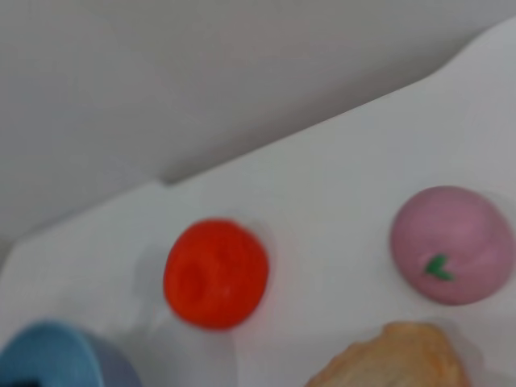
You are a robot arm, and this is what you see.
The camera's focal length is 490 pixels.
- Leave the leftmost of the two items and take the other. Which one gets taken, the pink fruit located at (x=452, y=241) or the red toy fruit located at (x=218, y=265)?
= the pink fruit
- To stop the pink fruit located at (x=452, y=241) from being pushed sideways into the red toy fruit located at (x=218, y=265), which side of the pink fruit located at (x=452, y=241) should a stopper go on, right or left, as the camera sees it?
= left
